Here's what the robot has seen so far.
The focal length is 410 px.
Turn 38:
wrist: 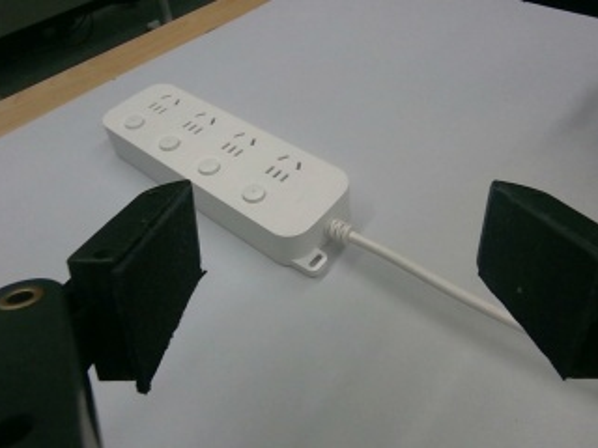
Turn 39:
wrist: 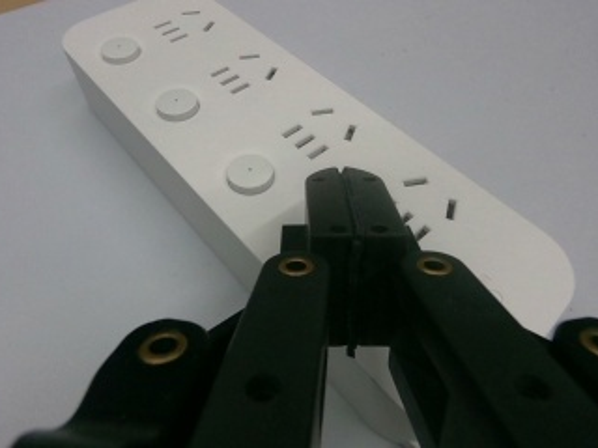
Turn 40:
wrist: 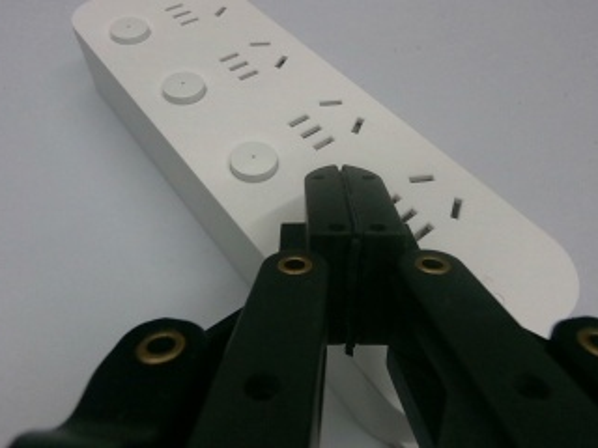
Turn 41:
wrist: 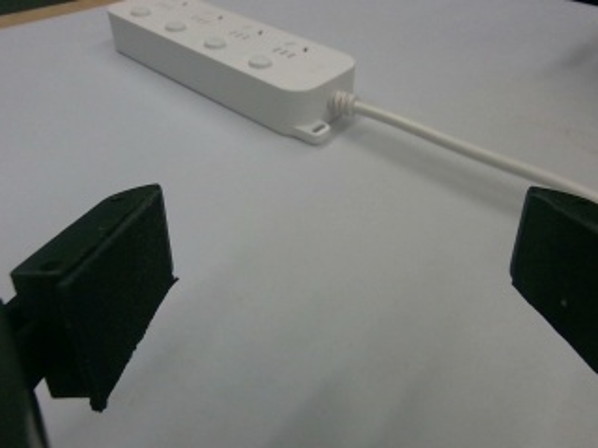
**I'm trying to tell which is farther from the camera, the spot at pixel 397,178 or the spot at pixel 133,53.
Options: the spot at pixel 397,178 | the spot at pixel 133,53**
the spot at pixel 133,53

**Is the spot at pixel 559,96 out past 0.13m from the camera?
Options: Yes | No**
Yes

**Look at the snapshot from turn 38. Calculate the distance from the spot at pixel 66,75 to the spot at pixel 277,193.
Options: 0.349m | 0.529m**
0.349m

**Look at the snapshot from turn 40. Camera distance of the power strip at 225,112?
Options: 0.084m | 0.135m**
0.135m

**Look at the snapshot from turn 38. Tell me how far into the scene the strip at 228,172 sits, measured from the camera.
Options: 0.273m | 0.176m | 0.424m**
0.273m

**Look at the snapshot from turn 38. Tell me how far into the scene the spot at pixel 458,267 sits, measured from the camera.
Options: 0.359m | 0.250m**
0.250m

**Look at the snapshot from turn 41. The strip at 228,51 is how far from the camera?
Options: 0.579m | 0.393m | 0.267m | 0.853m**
0.267m

